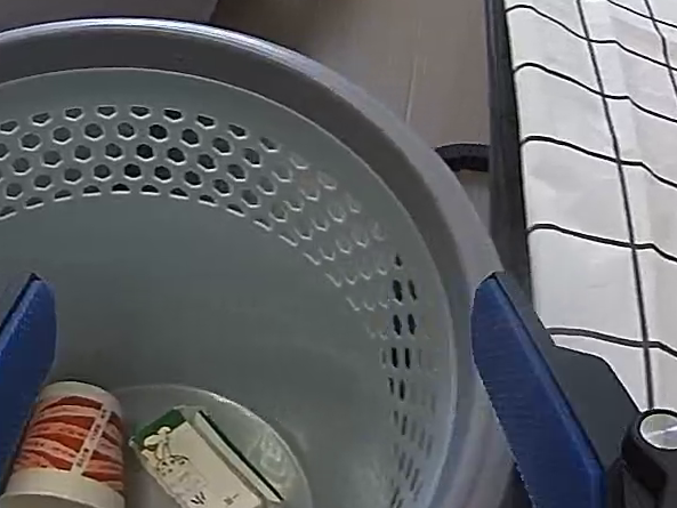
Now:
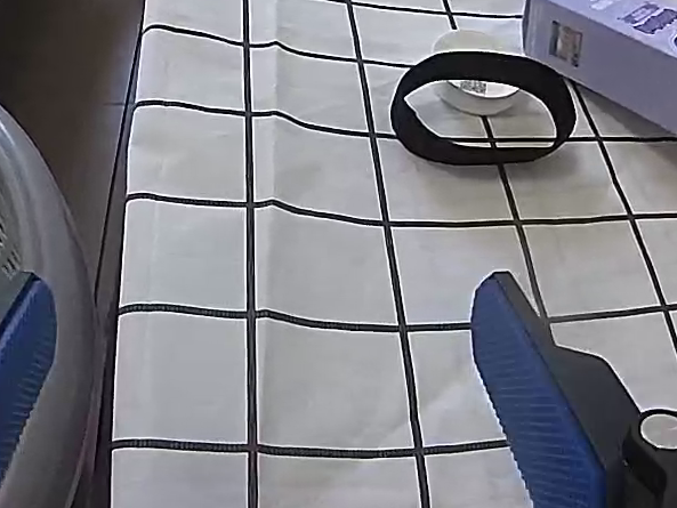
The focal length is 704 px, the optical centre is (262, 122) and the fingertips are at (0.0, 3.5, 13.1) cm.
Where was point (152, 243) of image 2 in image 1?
[565, 272]
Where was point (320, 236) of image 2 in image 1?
out of view
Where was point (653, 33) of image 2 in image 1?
out of view
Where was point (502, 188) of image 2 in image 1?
out of view
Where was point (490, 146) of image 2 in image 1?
out of view
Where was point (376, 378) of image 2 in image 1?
out of view
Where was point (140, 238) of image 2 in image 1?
[554, 265]
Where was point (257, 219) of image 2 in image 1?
[640, 260]
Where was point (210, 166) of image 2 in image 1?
[599, 205]
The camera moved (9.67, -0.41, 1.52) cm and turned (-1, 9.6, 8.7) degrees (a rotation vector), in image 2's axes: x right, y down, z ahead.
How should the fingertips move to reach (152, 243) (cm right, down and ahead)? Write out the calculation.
In image 1: (565, 272)
Lens distortion: too large to triangulate
Estimated depth ≈ 20.2 cm
Right of the camera = (x - centre x) · depth / focal length = (152 - 262) · 20.2 / 704 = -3.2 cm
Down from the camera = (y - centre y) · depth / focal length = (243 - 122) · 20.2 / 704 = 3.5 cm
From the fingertips = (right, down, depth) - fingertips = (-3.2, 3.5, 20.2) - (0.0, 3.5, 13.1) = (-3.2, 0.0, 7.1) cm
Between the fingers? no
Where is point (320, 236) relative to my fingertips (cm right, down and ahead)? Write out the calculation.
In image 1: out of view, so can't triangulate
Estimated depth ≈ 21.5 cm
Right of the camera = (x - centre x) · depth / focal length = (320 - 262) · 21.5 / 704 = 1.8 cm
Down from the camera = (y - centre y) · depth / focal length = (236 - 122) · 21.5 / 704 = 3.5 cm
From the fingertips = (right, down, depth) - fingertips = (1.8, 3.5, 21.5) - (0.0, 3.5, 13.1) = (1.8, 0.0, 8.4) cm
Between the fingers? no
